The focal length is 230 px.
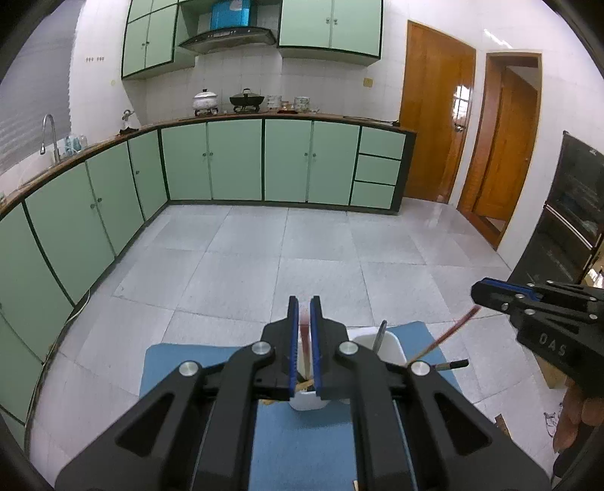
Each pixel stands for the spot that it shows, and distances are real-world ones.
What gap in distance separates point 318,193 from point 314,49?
47.92 inches

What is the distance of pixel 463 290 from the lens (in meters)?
1.237

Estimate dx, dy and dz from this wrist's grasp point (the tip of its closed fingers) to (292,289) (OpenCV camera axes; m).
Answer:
(-0.057, 0.186, 1.079)

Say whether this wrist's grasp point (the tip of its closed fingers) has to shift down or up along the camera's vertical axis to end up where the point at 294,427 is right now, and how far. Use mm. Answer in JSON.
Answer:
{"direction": "down", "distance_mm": 234}

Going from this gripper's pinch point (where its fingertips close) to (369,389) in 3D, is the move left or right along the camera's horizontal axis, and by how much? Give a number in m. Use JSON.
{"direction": "right", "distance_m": 0.020}

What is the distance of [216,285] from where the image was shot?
118.6cm

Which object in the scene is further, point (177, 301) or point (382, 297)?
point (382, 297)

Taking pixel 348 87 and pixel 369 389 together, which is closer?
pixel 369 389

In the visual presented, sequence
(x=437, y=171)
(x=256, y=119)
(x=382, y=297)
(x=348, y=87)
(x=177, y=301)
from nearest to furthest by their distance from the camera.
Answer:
1. (x=177, y=301)
2. (x=382, y=297)
3. (x=256, y=119)
4. (x=348, y=87)
5. (x=437, y=171)

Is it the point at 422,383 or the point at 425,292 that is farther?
the point at 425,292

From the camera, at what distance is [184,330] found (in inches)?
36.51

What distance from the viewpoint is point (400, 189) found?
5.987 ft

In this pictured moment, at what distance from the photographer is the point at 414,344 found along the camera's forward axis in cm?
40.0

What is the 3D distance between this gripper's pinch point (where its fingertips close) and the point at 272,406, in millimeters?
274

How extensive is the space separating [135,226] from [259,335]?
129.8cm

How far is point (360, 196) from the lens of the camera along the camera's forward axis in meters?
1.887

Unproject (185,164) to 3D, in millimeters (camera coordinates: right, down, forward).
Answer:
(-1015, -714, 1719)

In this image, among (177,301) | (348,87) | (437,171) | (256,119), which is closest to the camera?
(177,301)

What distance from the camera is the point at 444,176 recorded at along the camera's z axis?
7.368 ft

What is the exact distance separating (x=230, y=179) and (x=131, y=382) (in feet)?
5.363

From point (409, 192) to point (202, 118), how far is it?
2233 millimetres

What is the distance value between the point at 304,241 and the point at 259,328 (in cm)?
73.0

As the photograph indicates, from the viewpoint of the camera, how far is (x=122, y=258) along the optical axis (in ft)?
4.181

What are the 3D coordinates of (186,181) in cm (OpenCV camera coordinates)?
(-103.8, -58.7, 181.6)

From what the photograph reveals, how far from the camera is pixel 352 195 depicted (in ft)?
6.181

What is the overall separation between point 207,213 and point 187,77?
1.498 metres

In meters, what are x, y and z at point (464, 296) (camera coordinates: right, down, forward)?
(1.018, 0.310, 1.187)
